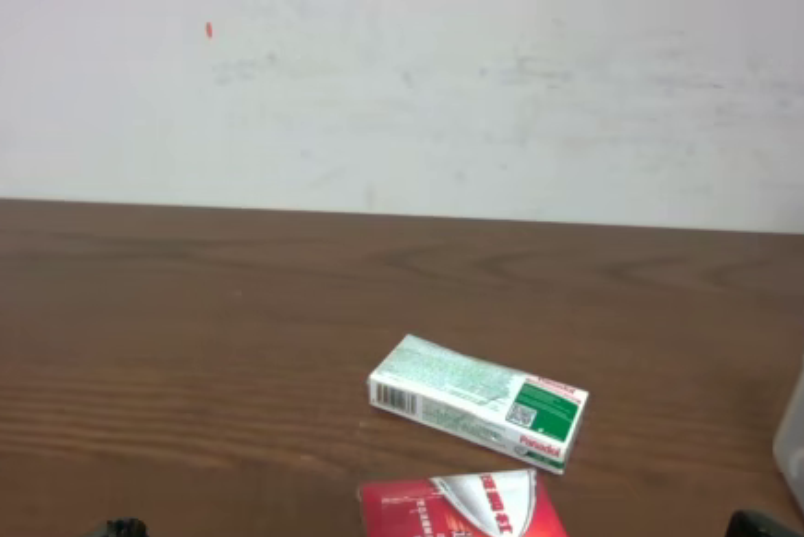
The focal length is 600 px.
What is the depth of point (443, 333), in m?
0.439
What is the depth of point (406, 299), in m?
0.477
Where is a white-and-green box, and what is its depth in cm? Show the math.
Pixel: (495, 405)
Endpoints: (378, 367), (576, 433)
Apparent size = sqrt((576 - 378)^2 + (433 - 367)^2) = 209 px
True size ≈ 11.7 cm
Distance from the camera = focal length * true size / apparent size = 600 * 11.7 / 209 = 33.6 cm
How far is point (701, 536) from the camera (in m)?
0.297
